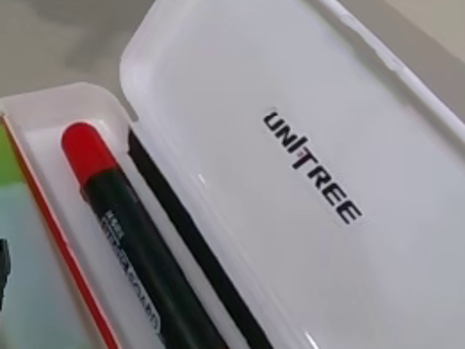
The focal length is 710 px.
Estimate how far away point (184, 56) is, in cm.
29.5
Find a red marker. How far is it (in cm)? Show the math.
Pixel: (145, 276)
Endpoints: (125, 270), (166, 245)
Size in the image = sqrt((166 - 125)**2 + (270 - 245)**2) = 48 px
Actual size ~ 1.8 cm
Distance = focal length * actual size / size in the image = 710 * 1.8 / 48 = 26.6 cm
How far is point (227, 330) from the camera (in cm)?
25.6
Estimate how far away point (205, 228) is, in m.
0.28
